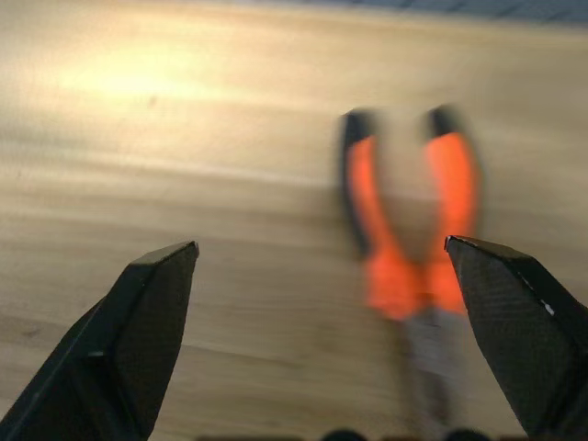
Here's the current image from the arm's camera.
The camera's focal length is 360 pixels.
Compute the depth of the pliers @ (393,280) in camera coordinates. About 15.7 cm
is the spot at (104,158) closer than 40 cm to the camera Yep
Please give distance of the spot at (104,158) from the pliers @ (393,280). About 15.6 cm
